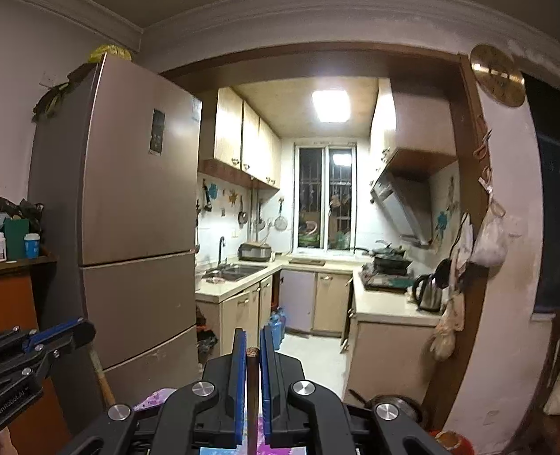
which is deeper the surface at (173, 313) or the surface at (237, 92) The surface at (237, 92)
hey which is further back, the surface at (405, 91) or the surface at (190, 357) The surface at (405, 91)
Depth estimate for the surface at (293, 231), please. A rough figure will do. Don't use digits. Eleven feet
